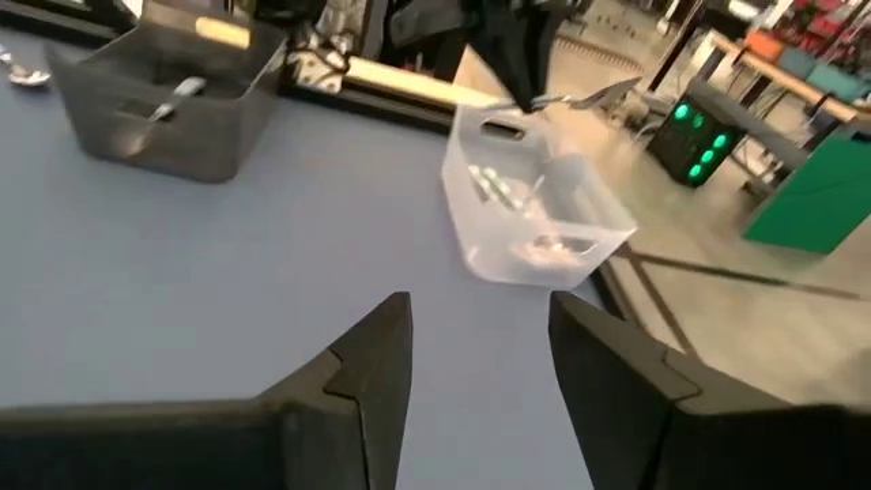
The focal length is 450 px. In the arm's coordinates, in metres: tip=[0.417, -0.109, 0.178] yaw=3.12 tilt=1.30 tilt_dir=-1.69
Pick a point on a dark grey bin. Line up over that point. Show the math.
Dark grey bin: pixel (195, 147)
Spot straight below the gripper: below the image
Gap right in the image ≈ -0.168 m
Gap up in the image ≈ 0.252 m
Image right, in the arm's axes = (cos(yaw), sin(yaw)) = (cos(3.12), sin(3.12)) = (-1.000, 0.022)
Image up, in the arm's axes = (-sin(yaw), cos(yaw)) = (-0.022, -1.000)
Move = gap right · image right + gap up · image up = -0.168 · (-1.000, 0.022) + 0.252 · (-0.022, -1.000) = (0.162, -0.256) m
New position = tip + move = (0.417, -0.109) + (0.162, -0.256) = (0.579, -0.365) m
Length of the move = √(0.162² + (-0.256)²) = 0.303 m
Already lined up (within 0.02 m)? 0.303 ≥ 0.02, so no
